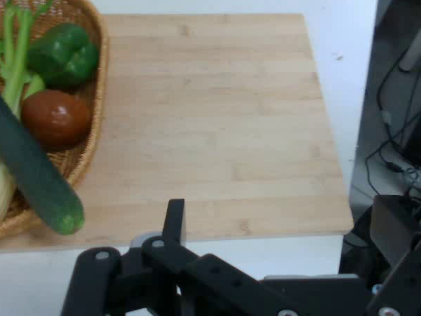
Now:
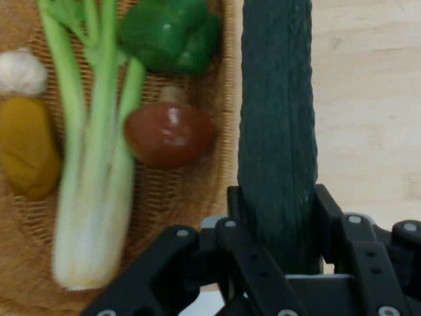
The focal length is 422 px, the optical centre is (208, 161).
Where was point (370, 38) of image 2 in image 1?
[209, 80]
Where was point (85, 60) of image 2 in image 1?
[0, 77]
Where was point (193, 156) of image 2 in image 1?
[71, 134]
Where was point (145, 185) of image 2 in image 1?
hidden
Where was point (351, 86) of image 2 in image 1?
[195, 108]
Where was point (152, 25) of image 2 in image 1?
[49, 43]
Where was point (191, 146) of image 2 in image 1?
[69, 124]
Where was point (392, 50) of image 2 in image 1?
[224, 88]
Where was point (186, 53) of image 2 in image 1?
[71, 63]
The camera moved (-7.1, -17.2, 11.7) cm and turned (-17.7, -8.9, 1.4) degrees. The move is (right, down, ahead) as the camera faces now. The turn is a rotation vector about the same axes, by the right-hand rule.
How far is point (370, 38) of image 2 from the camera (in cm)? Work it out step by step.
Same point in image 1: (209, 80)
Lens distortion: small
Corrected for the turn = (209, 80) rotated by (17.7, 8.9, -1.4) degrees = (276, -72)
Disparity in y = -72 - 38 = -110 px
Pixels from centre = -72 - 161 = -233 px
Depth = (focal length · move down - pixels from centre · move ahead) / disparity = (422 · (-17.2) - (-233) · 11.7) / (-110) = (-7258.4 - (-2726.1)) / (-110) = -4532.3 / (-110) = 41.2 cm
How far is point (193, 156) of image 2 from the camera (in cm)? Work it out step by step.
Same point in image 1: (71, 134)
Lens distortion: small
Corrected for the turn = (71, 134) rotated by (17.7, 8.9, -1.4) degrees = (132, 2)
Disparity in y = 2 - 156 = -154 px
Pixels from centre = 2 - 161 = -159 px
Depth = (focal length · move down - pixels from centre · move ahead) / disparity = (422 · (-17.2) - (-159) · 11.7) / (-154) = (-7258.4 - (-1860.3)) / (-154) = -5398.1 / (-154) = 35.1 cm
